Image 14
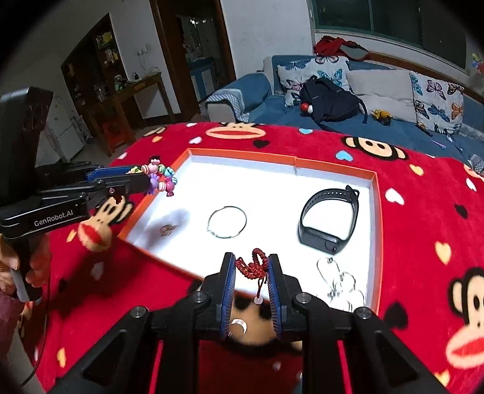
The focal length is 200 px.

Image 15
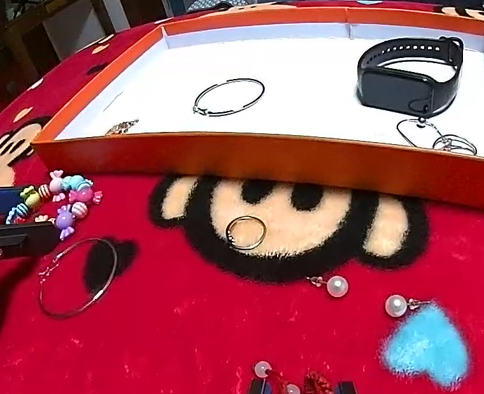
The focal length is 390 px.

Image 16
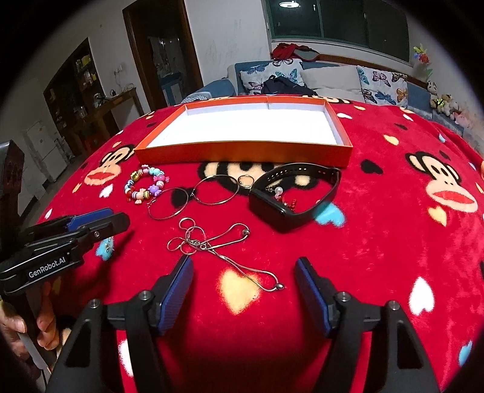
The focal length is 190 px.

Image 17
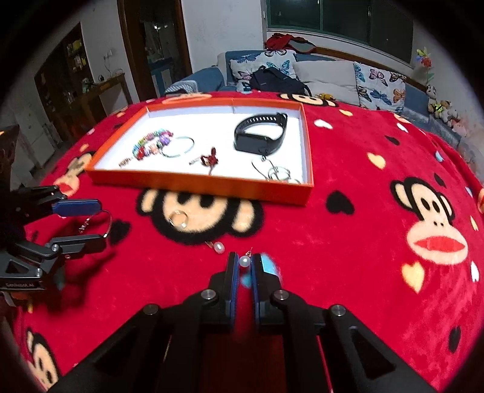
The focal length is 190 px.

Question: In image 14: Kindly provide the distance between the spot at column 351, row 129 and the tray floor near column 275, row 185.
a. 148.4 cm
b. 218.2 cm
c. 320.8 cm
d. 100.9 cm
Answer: d

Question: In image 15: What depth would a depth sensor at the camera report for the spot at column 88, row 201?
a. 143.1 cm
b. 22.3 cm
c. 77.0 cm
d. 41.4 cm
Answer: b

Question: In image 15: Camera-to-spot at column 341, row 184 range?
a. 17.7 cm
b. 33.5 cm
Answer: a

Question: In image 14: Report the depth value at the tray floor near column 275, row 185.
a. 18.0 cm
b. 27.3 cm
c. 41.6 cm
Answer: b

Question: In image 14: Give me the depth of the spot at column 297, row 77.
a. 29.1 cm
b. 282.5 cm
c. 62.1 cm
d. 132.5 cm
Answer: d

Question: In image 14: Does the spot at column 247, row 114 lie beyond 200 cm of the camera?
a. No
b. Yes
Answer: a

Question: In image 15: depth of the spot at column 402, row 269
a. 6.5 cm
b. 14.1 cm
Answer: b

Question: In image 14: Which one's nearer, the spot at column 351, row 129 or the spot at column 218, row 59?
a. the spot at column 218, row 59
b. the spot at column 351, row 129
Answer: b

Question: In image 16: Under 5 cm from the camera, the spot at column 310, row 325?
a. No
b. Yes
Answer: a

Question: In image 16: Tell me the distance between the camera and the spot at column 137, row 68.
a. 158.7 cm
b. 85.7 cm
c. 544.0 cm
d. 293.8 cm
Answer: a

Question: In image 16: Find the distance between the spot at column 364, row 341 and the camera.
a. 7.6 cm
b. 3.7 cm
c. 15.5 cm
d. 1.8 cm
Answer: a

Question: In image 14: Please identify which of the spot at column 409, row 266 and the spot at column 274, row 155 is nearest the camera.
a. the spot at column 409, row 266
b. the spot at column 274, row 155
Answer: a

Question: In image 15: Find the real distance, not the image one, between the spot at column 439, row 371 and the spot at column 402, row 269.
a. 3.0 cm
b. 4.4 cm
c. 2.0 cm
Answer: b

